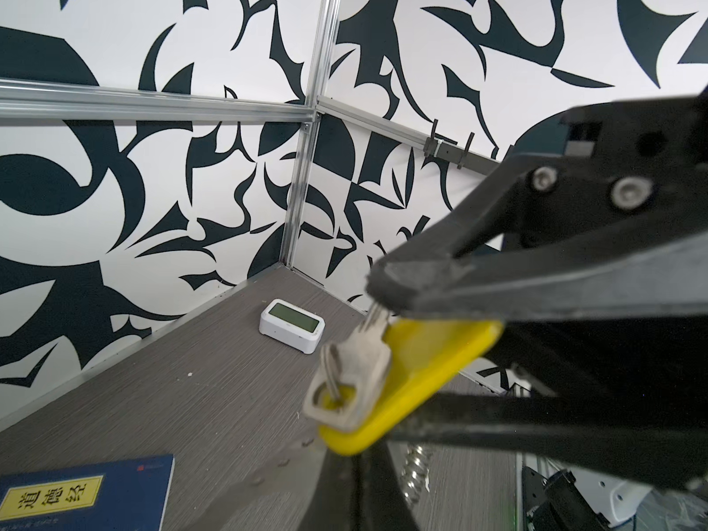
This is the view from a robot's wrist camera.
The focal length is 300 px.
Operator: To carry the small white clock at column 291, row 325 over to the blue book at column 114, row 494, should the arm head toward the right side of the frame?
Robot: no
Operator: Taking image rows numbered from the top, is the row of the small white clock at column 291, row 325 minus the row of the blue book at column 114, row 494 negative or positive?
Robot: negative
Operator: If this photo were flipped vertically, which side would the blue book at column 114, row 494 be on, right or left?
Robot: left
